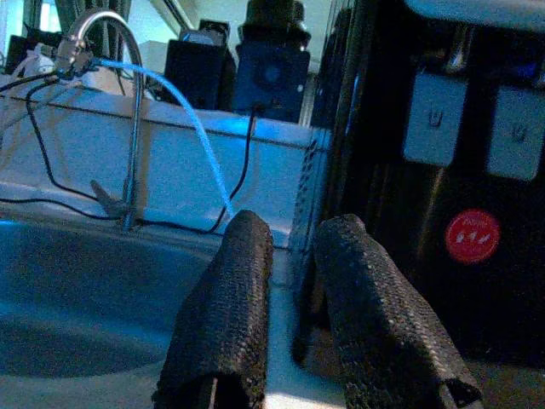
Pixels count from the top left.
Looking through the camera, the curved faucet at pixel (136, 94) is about 53 cm away.
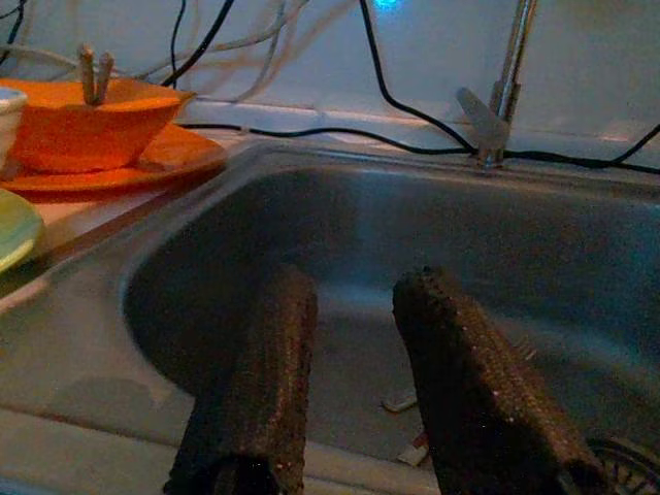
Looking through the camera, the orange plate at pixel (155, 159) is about 35 cm away.
